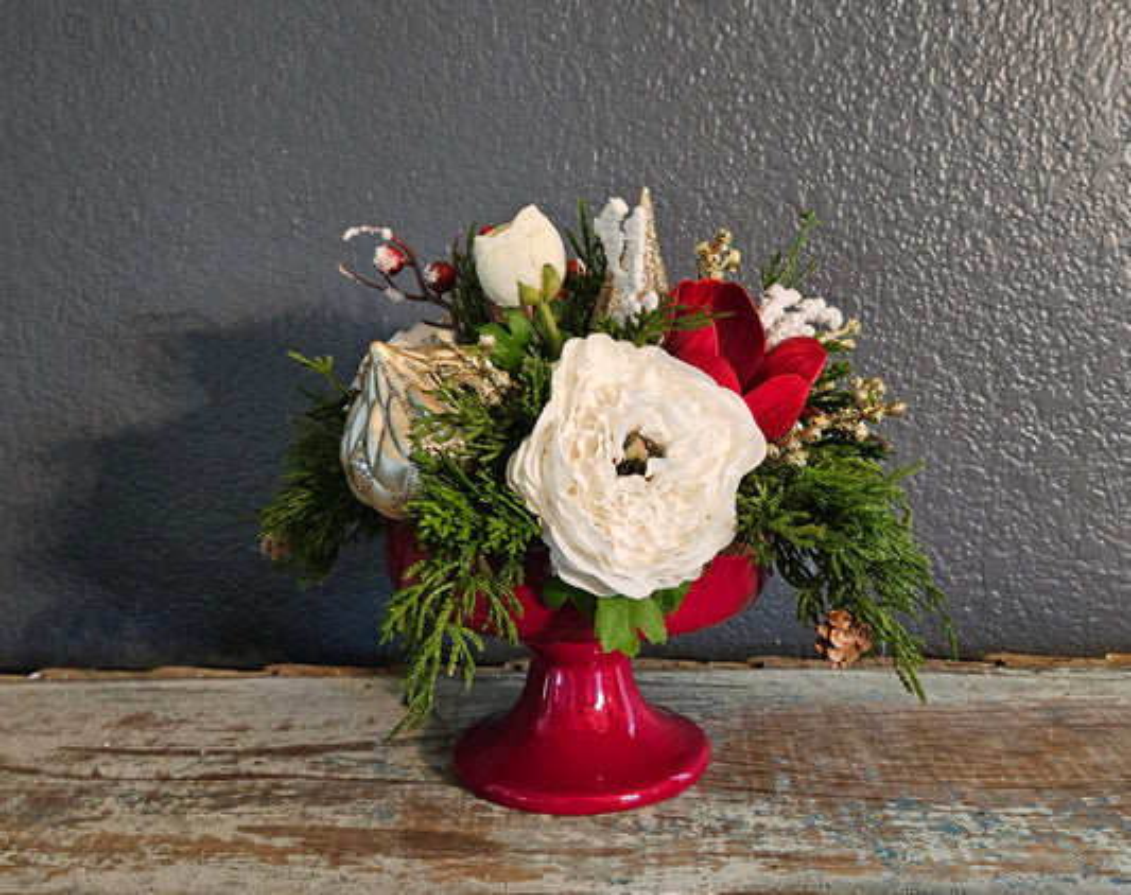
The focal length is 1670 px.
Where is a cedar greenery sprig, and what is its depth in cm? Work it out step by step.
Location: (845, 546)
Endpoints: (773, 463), (955, 652)
Size in pixels = √((955 - 773)² + (652 - 463)²) = 262 px
True size ≈ 11.0 cm
Distance from the camera = focal length × true size / size in pixels = 1670 × 11.0 / 262 = 70.1 cm
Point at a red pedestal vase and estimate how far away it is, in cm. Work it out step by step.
Location: (584, 703)
Endpoints: (453, 762), (762, 584)
Size in pixels = √((762 - 453)² + (762 - 584)²) = 357 px
True size ≈ 16.2 cm
Distance from the camera = focal length × true size / size in pixels = 1670 × 16.2 / 357 = 75.8 cm
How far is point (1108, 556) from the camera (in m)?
0.95
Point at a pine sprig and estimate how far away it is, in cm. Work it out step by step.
Location: (463, 535)
Endpoints: (416, 722), (531, 357)
Size in pixels = √((531 - 416)² + (722 - 357)²) = 383 px
True size ≈ 15.6 cm
Distance from the camera = focal length × true size / size in pixels = 1670 × 15.6 / 383 = 68.0 cm
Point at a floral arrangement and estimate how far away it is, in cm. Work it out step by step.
Location: (605, 446)
Endpoints: (293, 420), (911, 471)
Size in pixels = √((911 - 293)² + (471 - 420)²) = 620 px
True size ≈ 25.8 cm
Distance from the camera = focal length × true size / size in pixels = 1670 × 25.8 / 620 = 69.5 cm
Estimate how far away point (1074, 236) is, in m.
0.93
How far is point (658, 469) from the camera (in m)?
0.67
